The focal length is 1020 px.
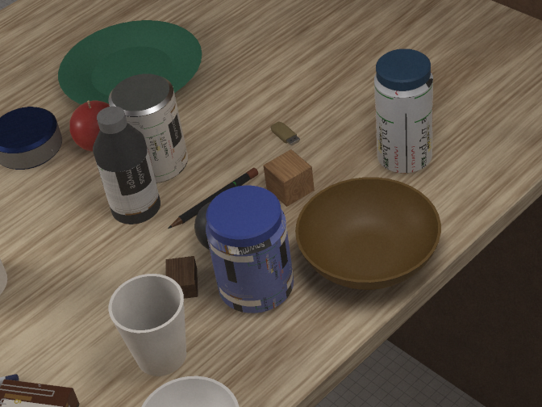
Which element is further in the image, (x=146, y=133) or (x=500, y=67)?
(x=500, y=67)

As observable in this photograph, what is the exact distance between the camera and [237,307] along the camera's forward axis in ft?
3.392

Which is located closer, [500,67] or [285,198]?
[285,198]

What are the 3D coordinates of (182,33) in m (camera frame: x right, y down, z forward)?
(-0.119, -0.229, 1.374)

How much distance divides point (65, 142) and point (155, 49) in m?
0.199

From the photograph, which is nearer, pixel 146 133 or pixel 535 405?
pixel 146 133

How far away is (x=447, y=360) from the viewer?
6.606 ft

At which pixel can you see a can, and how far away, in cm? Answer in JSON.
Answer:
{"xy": [25, 138], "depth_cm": 122.3}

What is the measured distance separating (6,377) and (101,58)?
521 mm

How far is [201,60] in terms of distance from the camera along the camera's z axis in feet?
4.441

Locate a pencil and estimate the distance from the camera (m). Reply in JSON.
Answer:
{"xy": [198, 207], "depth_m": 1.145}

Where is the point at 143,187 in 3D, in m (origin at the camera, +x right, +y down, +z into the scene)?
(-0.140, -0.017, 1.121)

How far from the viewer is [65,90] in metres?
1.311

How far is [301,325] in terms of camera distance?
102.4 centimetres

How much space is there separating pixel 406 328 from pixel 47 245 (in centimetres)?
107.6

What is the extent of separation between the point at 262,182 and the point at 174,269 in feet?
0.559

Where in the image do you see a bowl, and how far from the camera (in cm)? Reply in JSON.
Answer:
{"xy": [368, 232], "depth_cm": 109.8}

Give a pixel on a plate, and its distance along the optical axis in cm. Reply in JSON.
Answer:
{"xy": [128, 58], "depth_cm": 136.8}

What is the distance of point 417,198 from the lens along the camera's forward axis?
1078mm

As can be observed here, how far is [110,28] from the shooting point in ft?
4.591

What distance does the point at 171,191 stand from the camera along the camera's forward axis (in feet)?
3.875
